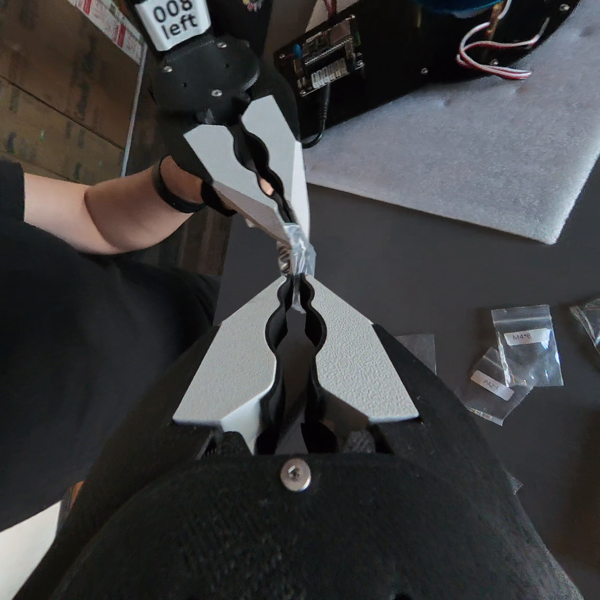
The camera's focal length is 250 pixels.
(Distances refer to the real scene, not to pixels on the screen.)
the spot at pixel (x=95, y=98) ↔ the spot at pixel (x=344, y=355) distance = 110.3 inches
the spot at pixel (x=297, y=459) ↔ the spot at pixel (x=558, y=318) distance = 10.1 inches
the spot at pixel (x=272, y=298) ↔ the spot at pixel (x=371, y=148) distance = 9.3 inches
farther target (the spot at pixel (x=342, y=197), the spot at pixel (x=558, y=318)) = the spot at pixel (x=342, y=197)
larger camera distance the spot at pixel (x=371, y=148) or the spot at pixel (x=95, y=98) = the spot at pixel (x=95, y=98)
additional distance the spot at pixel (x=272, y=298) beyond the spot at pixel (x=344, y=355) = 1.1 inches
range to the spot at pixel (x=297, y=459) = 2.1 inches
